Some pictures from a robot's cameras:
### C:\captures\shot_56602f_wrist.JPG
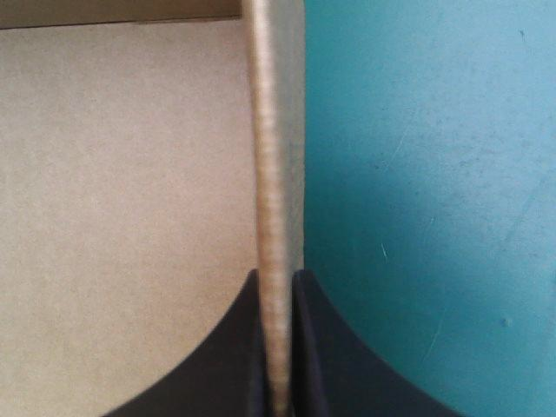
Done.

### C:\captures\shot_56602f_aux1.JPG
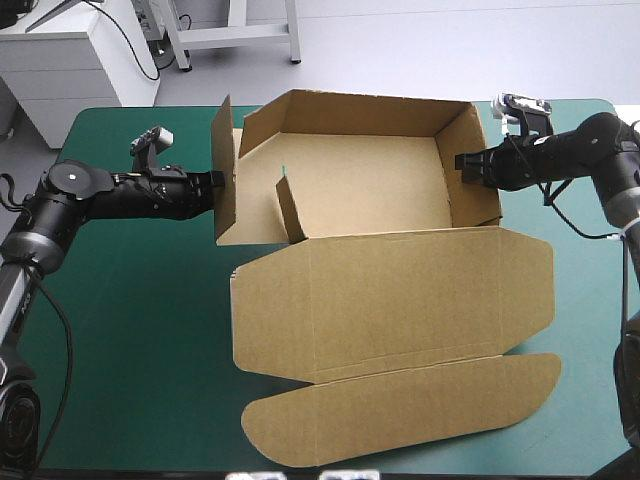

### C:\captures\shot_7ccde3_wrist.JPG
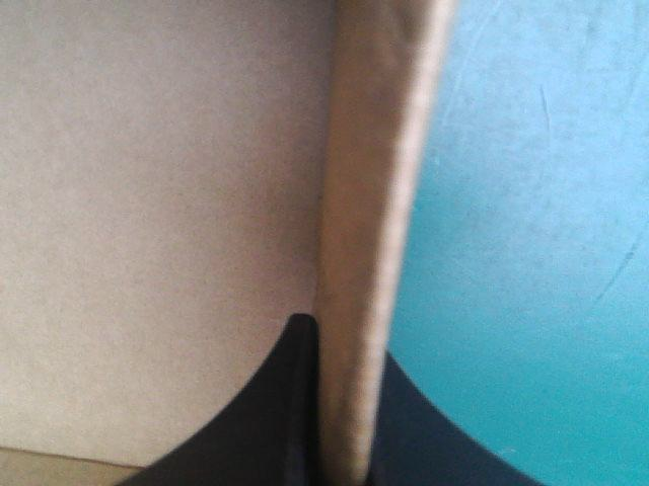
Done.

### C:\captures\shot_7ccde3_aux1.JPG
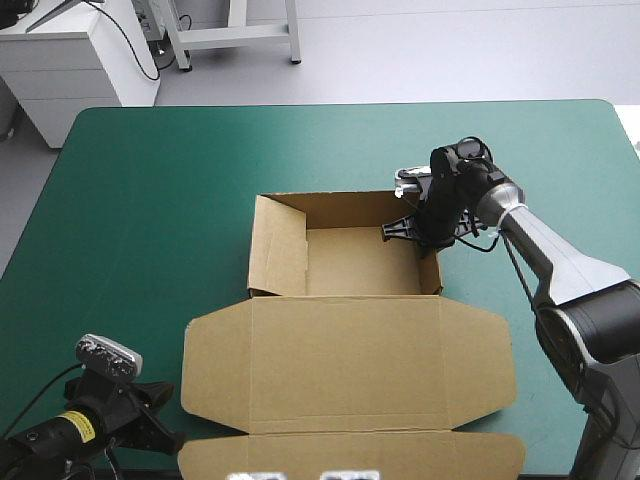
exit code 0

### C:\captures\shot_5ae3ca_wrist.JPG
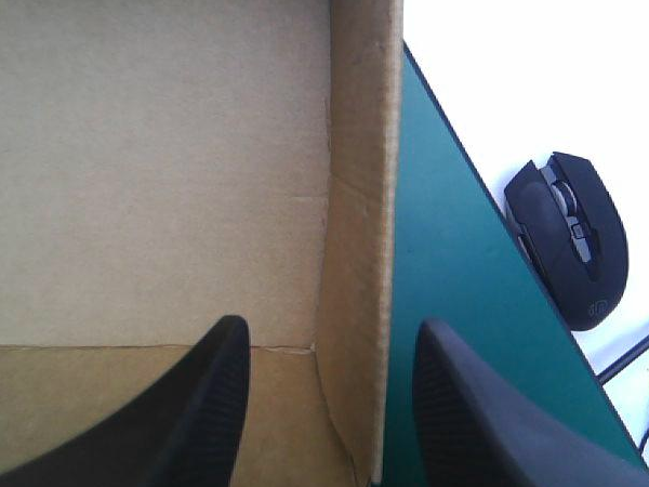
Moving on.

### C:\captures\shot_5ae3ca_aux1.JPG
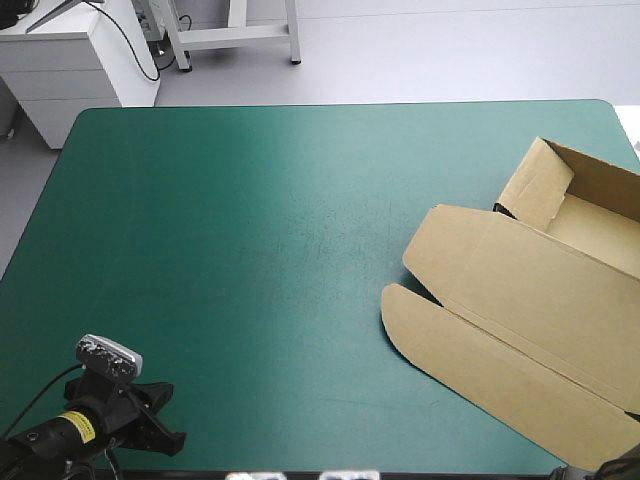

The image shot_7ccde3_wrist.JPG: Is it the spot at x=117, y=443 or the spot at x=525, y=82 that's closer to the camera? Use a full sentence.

Out of the spot at x=117, y=443 and the spot at x=525, y=82, closest to the camera is the spot at x=525, y=82.

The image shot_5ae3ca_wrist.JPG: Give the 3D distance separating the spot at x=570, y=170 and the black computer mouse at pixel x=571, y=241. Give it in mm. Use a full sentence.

The distance of the spot at x=570, y=170 from the black computer mouse at pixel x=571, y=241 is about 39 mm.

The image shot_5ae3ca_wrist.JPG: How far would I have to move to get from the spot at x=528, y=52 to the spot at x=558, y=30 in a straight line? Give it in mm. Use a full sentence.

The direct distance between the spot at x=528, y=52 and the spot at x=558, y=30 works out to 20 mm.

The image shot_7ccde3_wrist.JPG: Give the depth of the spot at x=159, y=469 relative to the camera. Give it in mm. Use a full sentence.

The spot at x=159, y=469 is at a depth of 61 mm.

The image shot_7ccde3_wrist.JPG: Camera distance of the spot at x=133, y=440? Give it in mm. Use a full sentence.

Along the camera's viewing axis, the spot at x=133, y=440 is 175 mm out.

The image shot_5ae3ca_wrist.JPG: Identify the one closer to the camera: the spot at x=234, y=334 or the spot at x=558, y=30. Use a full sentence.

Looking at the spot at x=234, y=334 and the spot at x=558, y=30, the camera sits closer to the spot at x=234, y=334.

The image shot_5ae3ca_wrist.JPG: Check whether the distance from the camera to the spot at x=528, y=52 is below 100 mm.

No

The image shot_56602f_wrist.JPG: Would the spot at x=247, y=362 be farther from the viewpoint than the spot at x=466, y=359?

No

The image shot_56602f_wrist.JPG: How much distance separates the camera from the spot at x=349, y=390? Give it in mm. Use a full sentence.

Seen from the camera, the spot at x=349, y=390 lies at a depth of 66 mm.

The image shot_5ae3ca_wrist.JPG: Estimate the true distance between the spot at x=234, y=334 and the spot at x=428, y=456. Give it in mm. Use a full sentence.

Going straight from the spot at x=234, y=334 to the spot at x=428, y=456 covers 46 mm.

